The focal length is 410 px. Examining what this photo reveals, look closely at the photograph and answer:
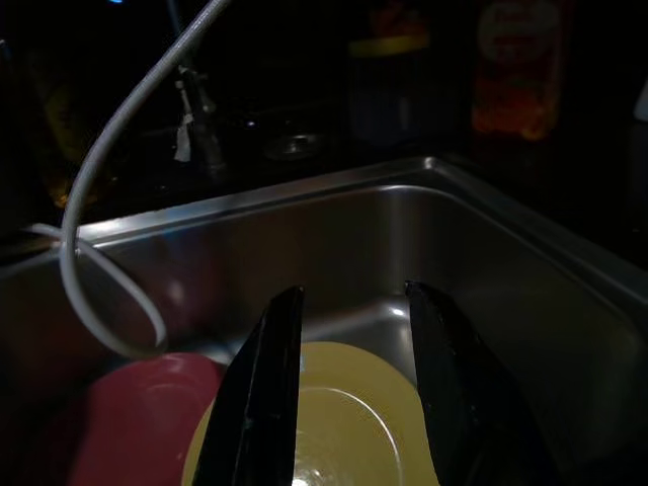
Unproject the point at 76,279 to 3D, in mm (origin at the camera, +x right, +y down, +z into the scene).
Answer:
(-174, 30, 286)

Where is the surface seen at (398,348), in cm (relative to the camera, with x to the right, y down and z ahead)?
(8.6, 12.7, 46.9)

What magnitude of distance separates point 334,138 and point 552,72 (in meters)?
0.25

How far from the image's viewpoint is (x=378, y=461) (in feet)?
0.94

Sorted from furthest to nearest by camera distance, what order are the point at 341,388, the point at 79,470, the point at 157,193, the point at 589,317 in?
the point at 157,193 > the point at 79,470 > the point at 341,388 > the point at 589,317

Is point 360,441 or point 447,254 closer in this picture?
point 360,441

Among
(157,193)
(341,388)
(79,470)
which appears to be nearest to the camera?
(341,388)

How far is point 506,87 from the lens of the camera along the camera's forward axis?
1.457ft

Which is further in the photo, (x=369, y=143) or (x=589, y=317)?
(x=369, y=143)

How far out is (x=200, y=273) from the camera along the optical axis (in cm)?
45.3

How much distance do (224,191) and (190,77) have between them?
0.12m

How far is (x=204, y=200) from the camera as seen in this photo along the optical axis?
45.6 cm

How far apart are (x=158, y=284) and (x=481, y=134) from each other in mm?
406

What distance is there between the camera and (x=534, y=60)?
16.68 inches

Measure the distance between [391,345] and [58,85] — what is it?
44.3 cm

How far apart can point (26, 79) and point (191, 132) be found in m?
0.15

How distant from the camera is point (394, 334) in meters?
0.48

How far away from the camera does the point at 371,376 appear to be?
328 millimetres

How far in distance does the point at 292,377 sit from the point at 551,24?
1.548 feet

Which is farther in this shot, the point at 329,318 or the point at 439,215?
the point at 329,318

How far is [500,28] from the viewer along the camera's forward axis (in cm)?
42.6

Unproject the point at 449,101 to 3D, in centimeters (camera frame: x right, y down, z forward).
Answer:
(15.2, -16.5, 49.4)

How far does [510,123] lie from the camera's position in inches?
17.92
